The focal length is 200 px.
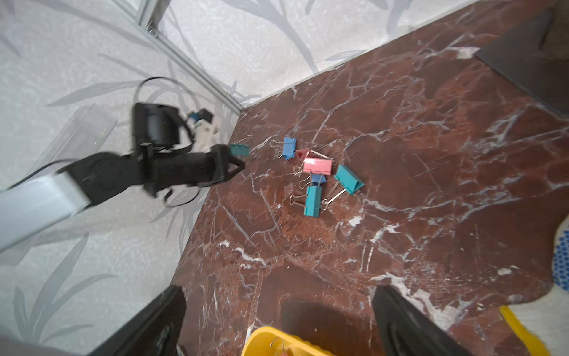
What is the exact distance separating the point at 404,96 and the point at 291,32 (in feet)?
1.096

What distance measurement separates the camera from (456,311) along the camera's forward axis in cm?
20.5

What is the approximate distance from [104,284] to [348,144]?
0.749m

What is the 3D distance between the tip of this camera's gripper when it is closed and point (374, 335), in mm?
224

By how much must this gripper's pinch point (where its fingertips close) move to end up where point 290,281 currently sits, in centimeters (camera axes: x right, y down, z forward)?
(2.2, 11.5, 25.2)

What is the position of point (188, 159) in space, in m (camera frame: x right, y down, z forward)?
(-0.160, -0.033, 0.357)

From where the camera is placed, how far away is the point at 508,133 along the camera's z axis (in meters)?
0.235

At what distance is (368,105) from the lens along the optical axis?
1.280 ft

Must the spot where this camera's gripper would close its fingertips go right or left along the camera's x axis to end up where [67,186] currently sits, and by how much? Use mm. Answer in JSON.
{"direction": "left", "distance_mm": 263}

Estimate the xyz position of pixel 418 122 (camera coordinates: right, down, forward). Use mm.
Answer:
(220, -83, 312)

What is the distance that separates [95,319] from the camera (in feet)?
1.847

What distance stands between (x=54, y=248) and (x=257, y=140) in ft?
1.937

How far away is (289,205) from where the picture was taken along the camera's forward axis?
1.386 ft

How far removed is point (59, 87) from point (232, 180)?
0.492 meters

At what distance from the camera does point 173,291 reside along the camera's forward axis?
0.088 metres

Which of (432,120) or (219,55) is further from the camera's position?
(219,55)

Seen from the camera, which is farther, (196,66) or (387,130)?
(196,66)

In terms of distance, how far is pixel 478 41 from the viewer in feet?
0.989

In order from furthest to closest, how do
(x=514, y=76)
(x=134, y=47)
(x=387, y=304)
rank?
(x=134, y=47) → (x=514, y=76) → (x=387, y=304)

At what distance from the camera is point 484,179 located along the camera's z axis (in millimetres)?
233

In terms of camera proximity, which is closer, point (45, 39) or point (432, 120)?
point (432, 120)

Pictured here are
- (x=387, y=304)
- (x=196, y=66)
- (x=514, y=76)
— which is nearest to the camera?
(x=387, y=304)

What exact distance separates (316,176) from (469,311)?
0.831 feet

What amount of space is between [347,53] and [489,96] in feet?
1.109

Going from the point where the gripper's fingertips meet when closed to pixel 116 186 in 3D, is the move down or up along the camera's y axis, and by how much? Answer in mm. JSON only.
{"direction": "up", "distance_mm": 41}

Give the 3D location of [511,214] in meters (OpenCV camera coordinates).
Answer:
(0.243, 0.034, 0.207)

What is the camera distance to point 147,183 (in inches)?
12.19
